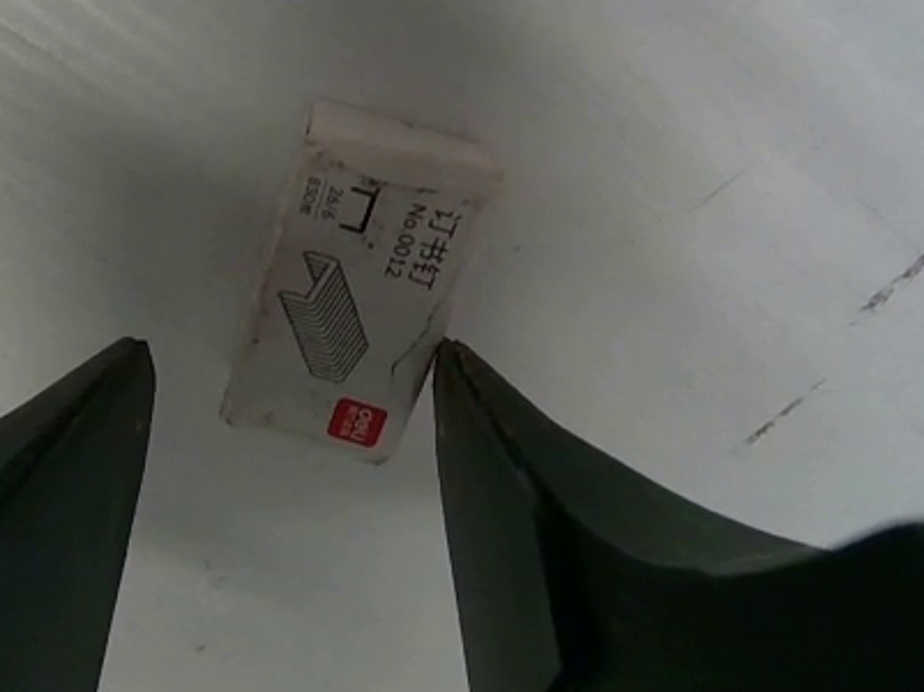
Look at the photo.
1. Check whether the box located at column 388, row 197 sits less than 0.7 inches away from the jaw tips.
No
